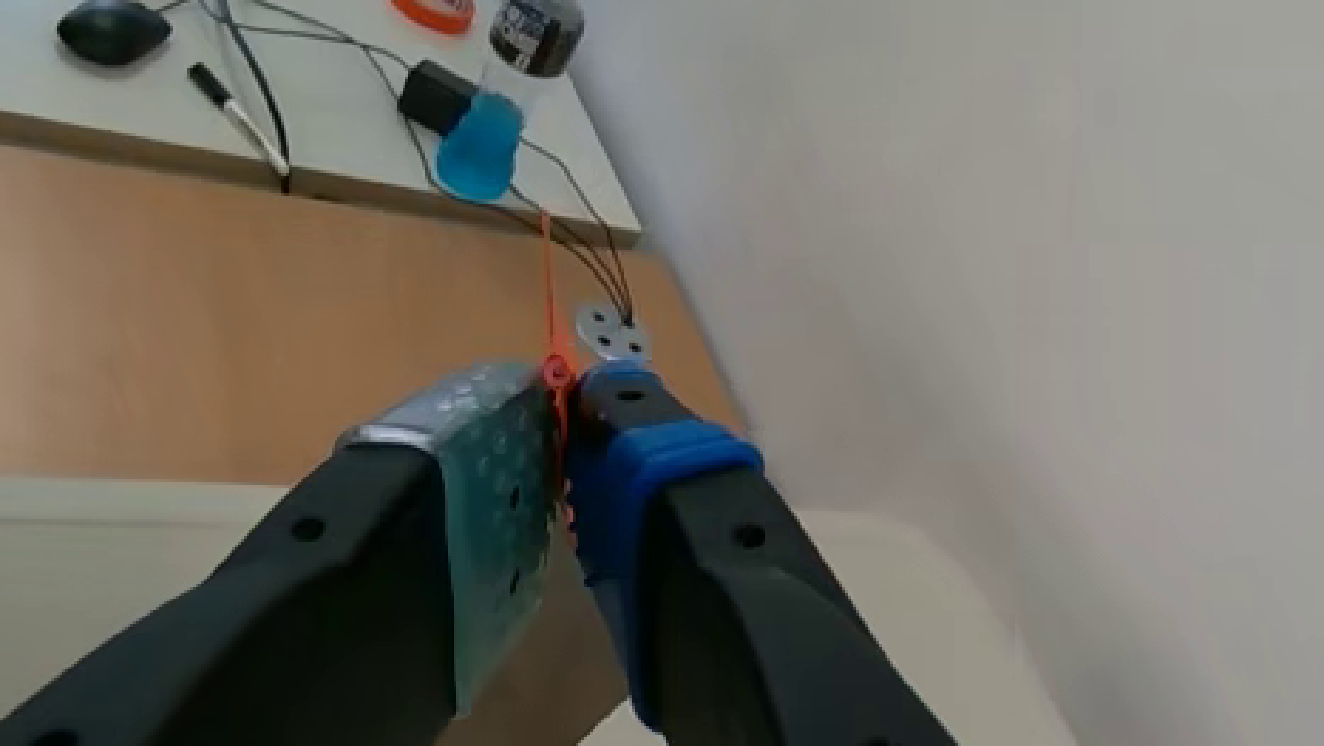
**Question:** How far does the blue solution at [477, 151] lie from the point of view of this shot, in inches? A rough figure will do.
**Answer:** 38

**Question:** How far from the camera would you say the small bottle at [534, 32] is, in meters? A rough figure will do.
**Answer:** 0.89

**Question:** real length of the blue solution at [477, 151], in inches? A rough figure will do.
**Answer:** 4

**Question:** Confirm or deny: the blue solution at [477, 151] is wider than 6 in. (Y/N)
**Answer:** N.

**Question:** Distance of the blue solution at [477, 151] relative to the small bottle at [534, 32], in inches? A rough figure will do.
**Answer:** 5

